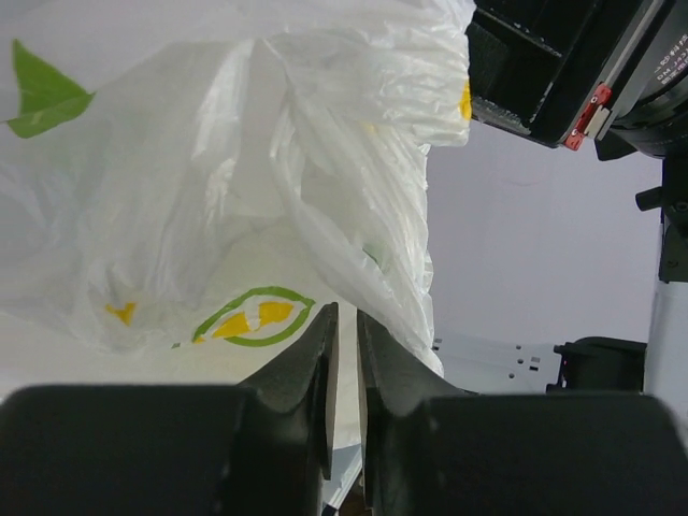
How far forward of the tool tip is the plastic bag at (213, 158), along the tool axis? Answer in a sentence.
Along where the gripper points, the separation between its tips and the plastic bag is 0.9 centimetres.
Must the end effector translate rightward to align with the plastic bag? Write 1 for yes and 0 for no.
0
